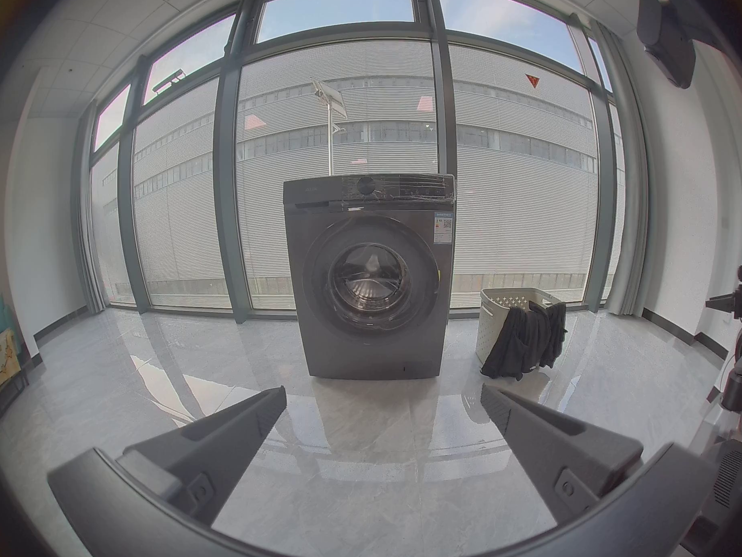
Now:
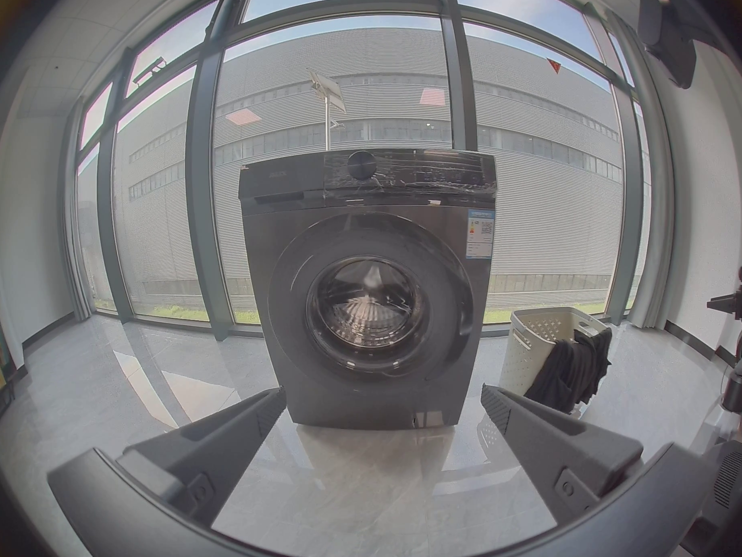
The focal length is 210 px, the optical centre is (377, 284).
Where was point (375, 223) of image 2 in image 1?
[374, 222]
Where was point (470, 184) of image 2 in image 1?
[435, 196]
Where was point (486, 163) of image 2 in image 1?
[447, 181]
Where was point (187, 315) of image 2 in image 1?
[206, 303]
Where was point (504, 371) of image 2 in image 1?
[478, 339]
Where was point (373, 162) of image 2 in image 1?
[373, 183]
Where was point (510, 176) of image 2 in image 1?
[486, 182]
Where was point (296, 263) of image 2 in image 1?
[323, 247]
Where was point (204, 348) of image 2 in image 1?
[222, 331]
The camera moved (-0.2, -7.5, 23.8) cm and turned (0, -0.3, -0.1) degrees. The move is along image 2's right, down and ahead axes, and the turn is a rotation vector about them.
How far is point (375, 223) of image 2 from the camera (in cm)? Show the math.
Same point in image 1: (374, 222)
Lens distortion: small
With the camera's turn undone = (374, 222) rotated by (0, 0.3, 0.1) degrees = (375, 222)
Shift in y = 222 - 223 = -1 px, too small to triangulate
Depth ~ 40.0 cm
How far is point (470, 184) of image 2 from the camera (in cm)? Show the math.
Same point in image 1: (435, 196)
Lens distortion: too large to triangulate
Depth ~ 37.2 cm
